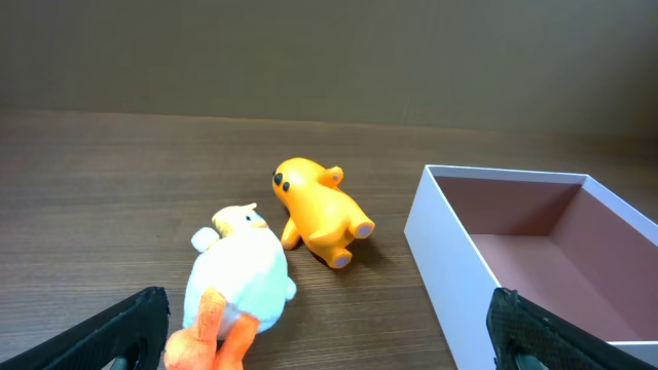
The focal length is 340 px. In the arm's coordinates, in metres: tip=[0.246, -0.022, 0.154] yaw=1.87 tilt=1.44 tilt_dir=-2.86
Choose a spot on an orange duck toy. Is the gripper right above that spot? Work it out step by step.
Orange duck toy: at (320, 210)
Where the gripper would land: below the image
Gap right in the image ≈ 0.005 m
Gap up in the image ≈ 0.191 m
Image right, in the arm's axes = (cos(yaw), sin(yaw)) = (cos(1.87), sin(1.87)) = (-0.295, 0.956)
Image up, in the arm's axes = (-sin(yaw), cos(yaw)) = (-0.956, -0.295)
Move = gap right × image right + gap up × image up = 0.005 × (-0.295, 0.956) + 0.191 × (-0.956, -0.295) = (-0.184, -0.052) m
New position = tip + move = (0.246, -0.022) + (-0.184, -0.052) = (0.062, -0.074) m
Length of the move = √((-0.184)² + (-0.052)²) = 0.191 m
Lined up (within 0.02 m)? 0.191 ≥ 0.02, so no
